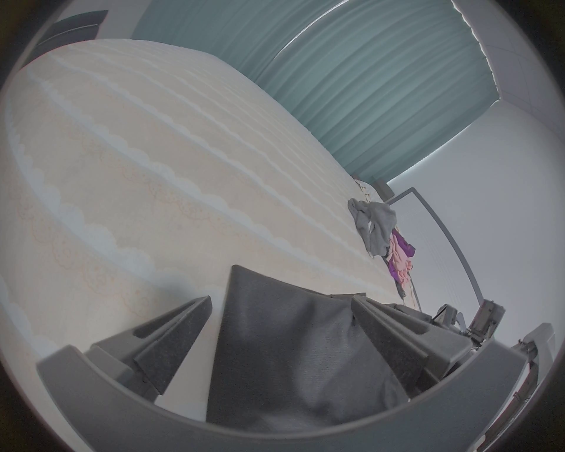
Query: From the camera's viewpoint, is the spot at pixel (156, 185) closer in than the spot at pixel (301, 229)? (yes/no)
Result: Yes.
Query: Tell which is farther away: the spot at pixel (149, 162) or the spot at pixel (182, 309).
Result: The spot at pixel (149, 162).
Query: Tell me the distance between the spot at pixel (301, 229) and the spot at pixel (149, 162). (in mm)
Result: 189 mm.
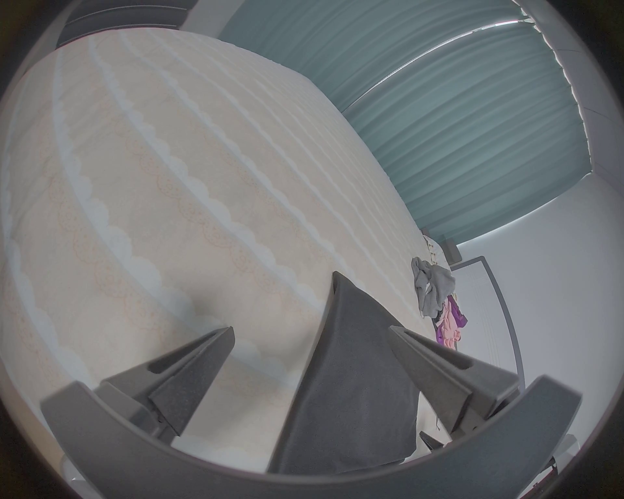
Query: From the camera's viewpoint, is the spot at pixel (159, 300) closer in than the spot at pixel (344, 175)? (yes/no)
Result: Yes.
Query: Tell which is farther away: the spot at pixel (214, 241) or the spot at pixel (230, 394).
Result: The spot at pixel (214, 241).
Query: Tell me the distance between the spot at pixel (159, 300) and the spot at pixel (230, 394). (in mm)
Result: 78 mm.
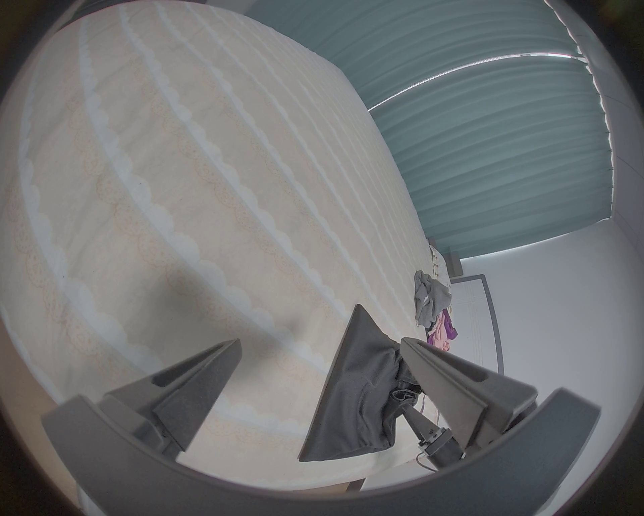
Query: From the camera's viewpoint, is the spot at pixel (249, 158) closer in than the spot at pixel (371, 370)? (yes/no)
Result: Yes.
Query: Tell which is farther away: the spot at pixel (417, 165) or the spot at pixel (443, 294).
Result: The spot at pixel (417, 165).
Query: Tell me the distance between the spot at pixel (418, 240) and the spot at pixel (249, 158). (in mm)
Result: 977 mm.
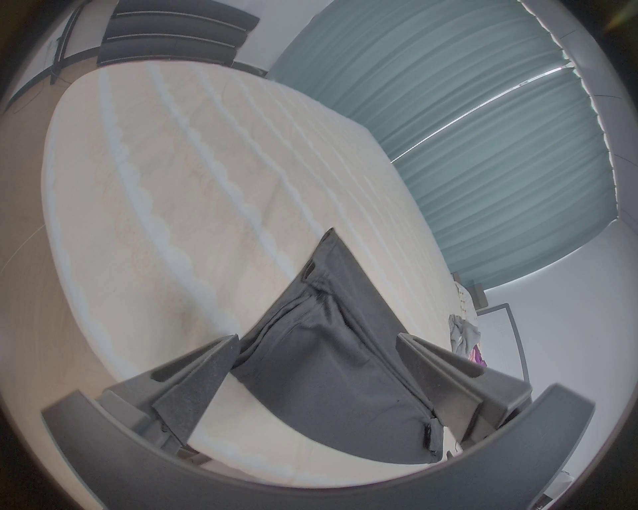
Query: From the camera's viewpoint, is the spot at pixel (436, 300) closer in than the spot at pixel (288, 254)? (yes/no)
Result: No.
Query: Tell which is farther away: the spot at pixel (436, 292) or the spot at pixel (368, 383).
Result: The spot at pixel (436, 292).
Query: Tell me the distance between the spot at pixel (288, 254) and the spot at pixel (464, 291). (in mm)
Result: 1714 mm.
